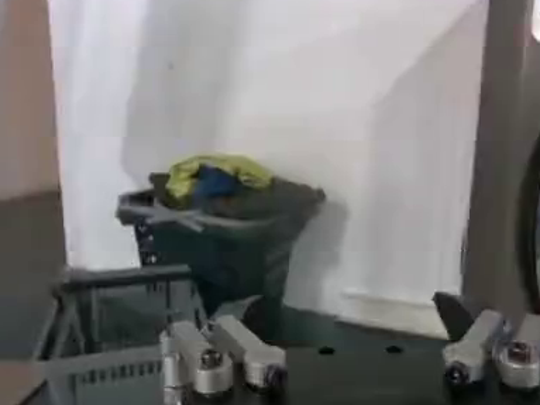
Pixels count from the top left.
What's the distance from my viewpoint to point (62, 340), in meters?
0.975 m
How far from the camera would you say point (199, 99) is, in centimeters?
149.9 cm
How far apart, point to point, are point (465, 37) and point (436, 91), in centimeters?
15.0 cm
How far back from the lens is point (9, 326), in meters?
1.592 m
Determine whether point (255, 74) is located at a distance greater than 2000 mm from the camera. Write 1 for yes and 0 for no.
0
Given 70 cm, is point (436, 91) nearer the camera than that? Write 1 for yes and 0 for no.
0
